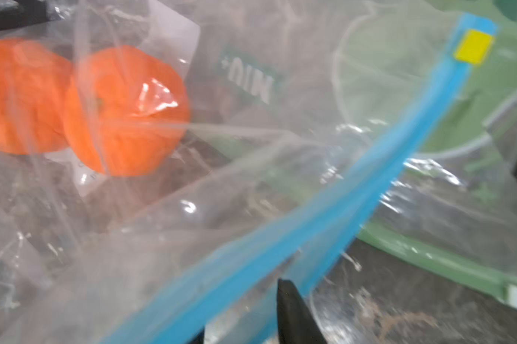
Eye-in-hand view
Nudge the orange at (12,78) a little leftward in the picture: are the blue zip strip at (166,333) and the orange at (12,78) then further apart or closer together?
Answer:
further apart
Which way should a wrist camera swing, left or right, to re-center its view from the blue zip strip to the orange at (12,78)?
Answer:
left
A robot ignoring depth compares the image sizes of the blue zip strip and the orange at (12,78). Would it underestimate or overestimate the true size of the blue zip strip relative to the orange at (12,78)?
Answer:
overestimate
